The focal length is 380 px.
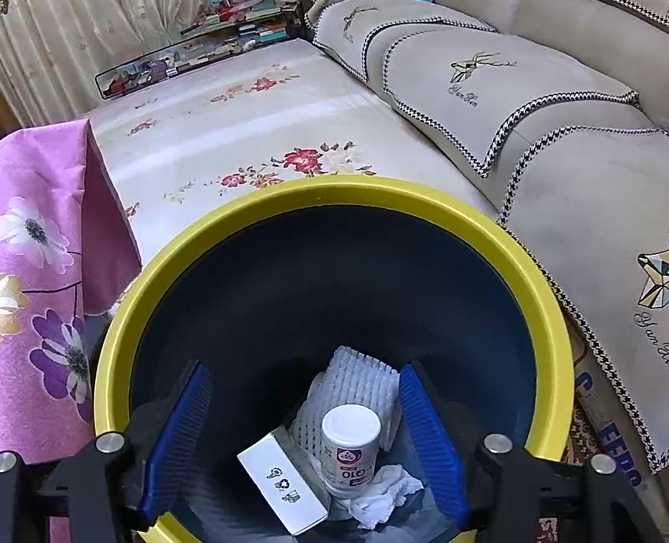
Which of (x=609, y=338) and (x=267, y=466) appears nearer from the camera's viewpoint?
(x=267, y=466)

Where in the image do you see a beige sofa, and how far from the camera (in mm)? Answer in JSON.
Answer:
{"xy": [556, 104], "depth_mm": 650}

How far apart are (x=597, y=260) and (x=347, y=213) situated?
508mm

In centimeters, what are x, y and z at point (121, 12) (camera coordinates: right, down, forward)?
(-136.8, -174.2, 180.6)

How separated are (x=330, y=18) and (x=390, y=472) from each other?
1.694 metres

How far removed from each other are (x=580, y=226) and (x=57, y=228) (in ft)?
2.304

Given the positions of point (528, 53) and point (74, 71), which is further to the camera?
point (74, 71)

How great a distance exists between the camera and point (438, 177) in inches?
37.74

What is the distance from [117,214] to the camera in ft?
1.321

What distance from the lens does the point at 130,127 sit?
1.499 m

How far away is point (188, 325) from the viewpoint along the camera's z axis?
22.3 centimetres

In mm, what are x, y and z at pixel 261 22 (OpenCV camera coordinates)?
(-407, -1501, 1911)

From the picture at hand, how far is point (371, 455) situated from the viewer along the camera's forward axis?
27.8cm

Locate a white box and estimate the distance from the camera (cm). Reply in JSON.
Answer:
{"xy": [282, 483], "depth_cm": 23.2}

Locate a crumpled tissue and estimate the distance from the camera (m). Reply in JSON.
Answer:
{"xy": [382, 495], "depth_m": 0.290}

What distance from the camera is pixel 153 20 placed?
1944 mm

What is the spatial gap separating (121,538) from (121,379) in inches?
5.58

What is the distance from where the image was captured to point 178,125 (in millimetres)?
1392

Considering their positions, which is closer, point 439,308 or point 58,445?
point 58,445

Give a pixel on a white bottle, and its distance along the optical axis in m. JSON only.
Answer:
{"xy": [350, 451], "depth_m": 0.268}

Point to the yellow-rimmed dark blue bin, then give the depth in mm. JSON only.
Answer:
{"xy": [543, 302], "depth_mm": 163}

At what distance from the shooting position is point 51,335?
6.44 inches
